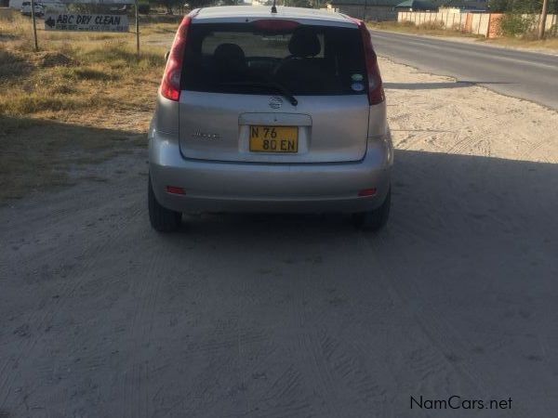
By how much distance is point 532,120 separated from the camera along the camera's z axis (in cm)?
1120

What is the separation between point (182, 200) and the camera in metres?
4.72

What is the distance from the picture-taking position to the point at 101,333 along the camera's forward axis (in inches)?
148

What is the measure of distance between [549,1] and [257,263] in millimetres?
51376

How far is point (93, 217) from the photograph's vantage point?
576cm

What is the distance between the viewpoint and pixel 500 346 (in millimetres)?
3709

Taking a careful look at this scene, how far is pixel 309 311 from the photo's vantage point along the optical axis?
4.09 meters

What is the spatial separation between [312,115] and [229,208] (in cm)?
89

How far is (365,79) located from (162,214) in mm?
1857

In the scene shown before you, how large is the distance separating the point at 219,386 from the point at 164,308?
95 cm

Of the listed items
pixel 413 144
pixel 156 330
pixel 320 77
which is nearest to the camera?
pixel 156 330

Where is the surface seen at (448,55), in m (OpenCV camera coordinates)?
(7.49, -6.79, 29.23)

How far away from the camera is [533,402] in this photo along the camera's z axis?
3.18m

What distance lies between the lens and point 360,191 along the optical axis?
475cm

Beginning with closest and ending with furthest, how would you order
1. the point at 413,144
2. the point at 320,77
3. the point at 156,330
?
the point at 156,330 < the point at 320,77 < the point at 413,144

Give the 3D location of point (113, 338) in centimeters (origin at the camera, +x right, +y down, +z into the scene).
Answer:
(-92, 73, 371)

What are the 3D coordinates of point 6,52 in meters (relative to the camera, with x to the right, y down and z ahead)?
(-8.06, -4.63, 19.56)

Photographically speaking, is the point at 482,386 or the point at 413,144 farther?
the point at 413,144

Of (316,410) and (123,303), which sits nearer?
(316,410)

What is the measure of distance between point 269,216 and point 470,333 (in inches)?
93.9

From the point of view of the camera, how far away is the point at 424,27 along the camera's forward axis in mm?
72000

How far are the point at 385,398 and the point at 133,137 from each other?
6.87 m

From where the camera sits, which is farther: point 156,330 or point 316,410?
point 156,330
